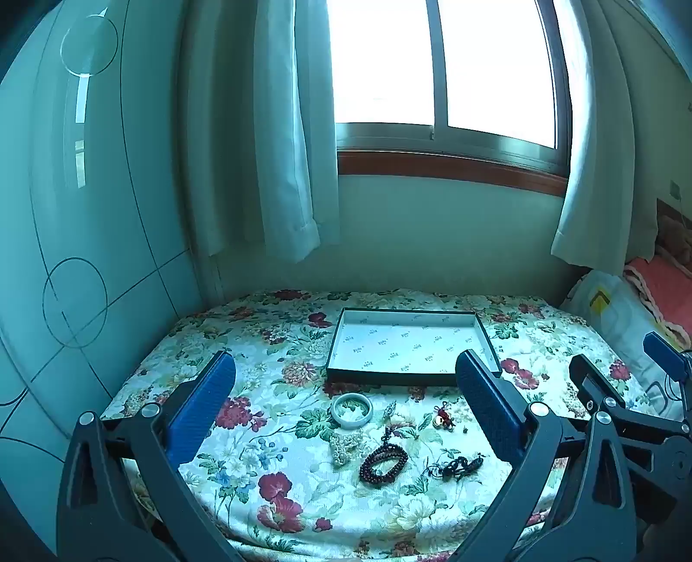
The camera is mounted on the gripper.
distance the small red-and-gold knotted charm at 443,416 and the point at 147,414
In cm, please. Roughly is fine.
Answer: 43 cm
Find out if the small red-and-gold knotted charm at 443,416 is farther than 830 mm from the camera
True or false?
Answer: false
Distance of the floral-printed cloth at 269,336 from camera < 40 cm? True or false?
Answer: false
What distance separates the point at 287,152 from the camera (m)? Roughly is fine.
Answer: 0.54 m
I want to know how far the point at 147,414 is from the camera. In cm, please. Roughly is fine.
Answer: 6 cm
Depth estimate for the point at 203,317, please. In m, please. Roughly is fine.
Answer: 0.66 m
